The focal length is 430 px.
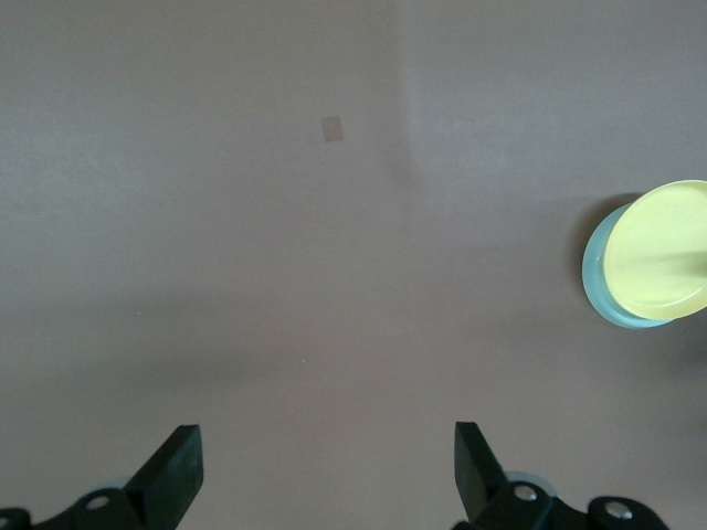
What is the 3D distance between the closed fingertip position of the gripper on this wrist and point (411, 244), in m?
0.42

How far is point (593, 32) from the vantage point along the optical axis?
0.55 meters

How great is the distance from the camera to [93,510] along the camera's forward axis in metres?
0.10

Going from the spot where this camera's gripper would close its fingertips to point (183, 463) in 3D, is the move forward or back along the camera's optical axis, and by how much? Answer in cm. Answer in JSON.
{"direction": "back", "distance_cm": 2.9}

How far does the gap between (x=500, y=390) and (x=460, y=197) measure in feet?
0.91

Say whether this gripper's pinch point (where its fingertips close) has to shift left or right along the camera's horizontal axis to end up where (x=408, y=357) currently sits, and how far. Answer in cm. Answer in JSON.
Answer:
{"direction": "right", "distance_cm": 8.1}

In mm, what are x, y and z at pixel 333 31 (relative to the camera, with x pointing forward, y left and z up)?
(524, 29, 294)

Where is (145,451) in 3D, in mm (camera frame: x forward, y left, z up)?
(580, 289, -248)

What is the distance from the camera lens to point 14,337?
548 mm

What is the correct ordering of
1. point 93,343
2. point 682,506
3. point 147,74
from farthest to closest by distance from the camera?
point 682,506 → point 93,343 → point 147,74

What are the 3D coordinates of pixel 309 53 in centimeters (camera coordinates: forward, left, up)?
(52.5, 5.8, 26.7)

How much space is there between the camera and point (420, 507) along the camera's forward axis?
62.1 centimetres

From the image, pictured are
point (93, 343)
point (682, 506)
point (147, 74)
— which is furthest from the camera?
point (682, 506)

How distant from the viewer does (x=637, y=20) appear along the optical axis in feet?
1.80

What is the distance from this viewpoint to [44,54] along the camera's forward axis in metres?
0.51

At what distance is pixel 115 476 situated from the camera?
0.58 meters

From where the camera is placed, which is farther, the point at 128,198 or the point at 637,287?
the point at 637,287

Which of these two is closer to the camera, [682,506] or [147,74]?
[147,74]

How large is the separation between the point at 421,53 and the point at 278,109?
0.631 feet

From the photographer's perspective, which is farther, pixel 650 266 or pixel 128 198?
pixel 650 266

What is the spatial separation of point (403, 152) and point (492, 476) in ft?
1.58

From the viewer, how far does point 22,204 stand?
1.727ft

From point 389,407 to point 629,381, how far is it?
1.158 feet

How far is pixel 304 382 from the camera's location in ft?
1.91

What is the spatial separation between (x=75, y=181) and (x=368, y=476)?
0.55 m

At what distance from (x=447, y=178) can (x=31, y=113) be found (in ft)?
1.70

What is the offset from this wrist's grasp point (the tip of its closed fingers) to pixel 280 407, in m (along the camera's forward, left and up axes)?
(0.421, 0.095, -0.127)
